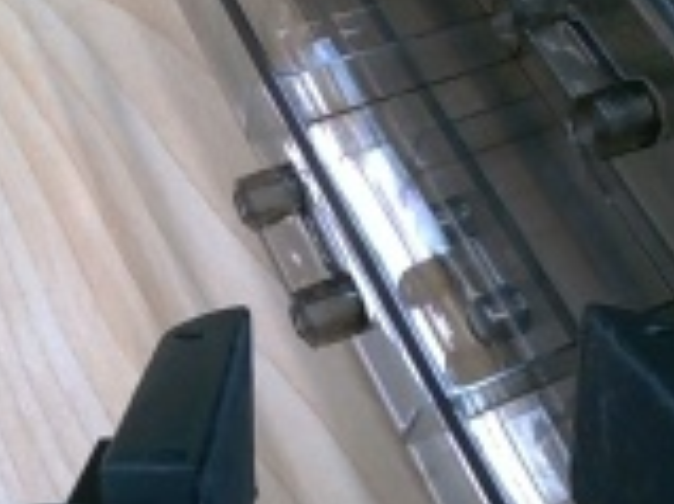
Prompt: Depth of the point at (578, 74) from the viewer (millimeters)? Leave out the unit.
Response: 148

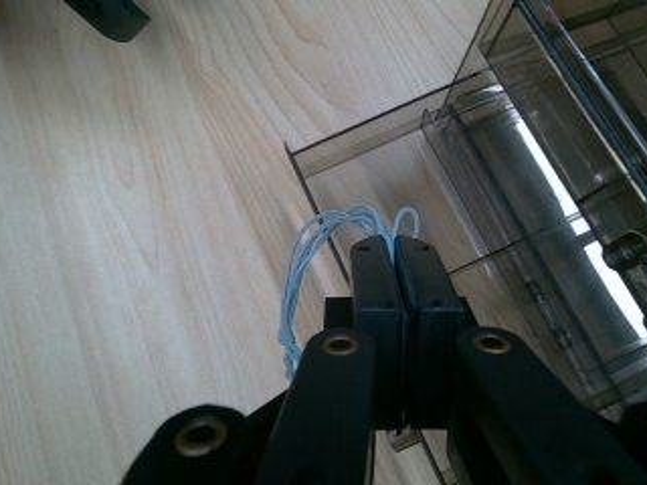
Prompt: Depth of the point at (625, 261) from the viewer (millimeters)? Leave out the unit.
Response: 140

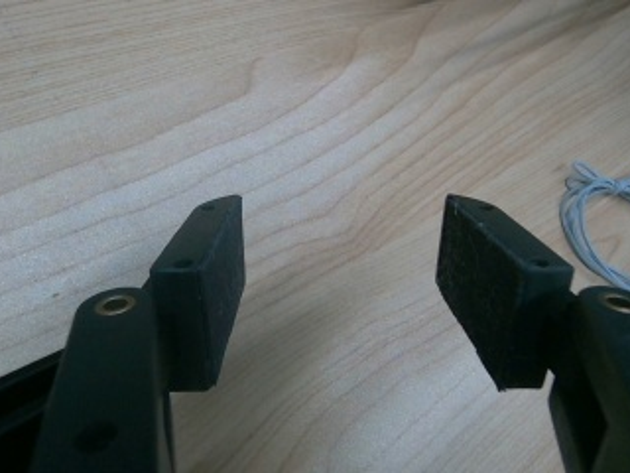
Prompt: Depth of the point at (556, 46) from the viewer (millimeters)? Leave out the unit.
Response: 223

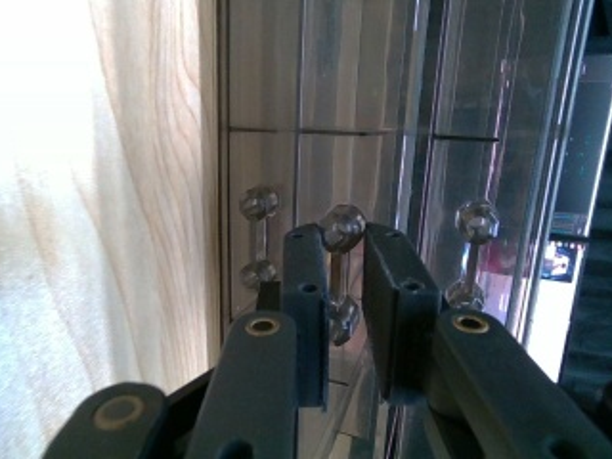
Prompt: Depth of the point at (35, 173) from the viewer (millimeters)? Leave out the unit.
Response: 82

